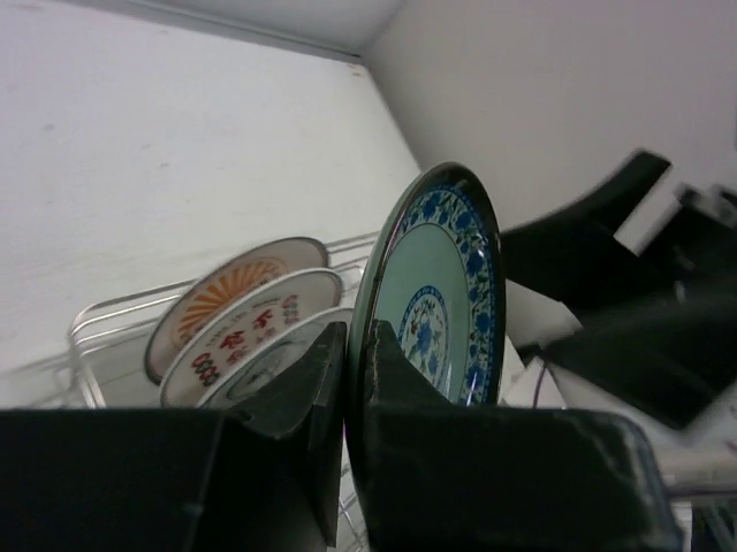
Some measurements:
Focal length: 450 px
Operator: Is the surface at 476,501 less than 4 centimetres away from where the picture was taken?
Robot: yes
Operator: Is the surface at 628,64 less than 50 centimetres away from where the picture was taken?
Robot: no
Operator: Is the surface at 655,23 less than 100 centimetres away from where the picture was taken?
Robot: yes
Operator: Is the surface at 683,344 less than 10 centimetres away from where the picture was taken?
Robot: no
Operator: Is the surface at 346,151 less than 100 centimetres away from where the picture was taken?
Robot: yes
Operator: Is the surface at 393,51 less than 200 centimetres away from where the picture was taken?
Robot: yes
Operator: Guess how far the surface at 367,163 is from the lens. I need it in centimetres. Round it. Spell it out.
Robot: seventy-eight centimetres
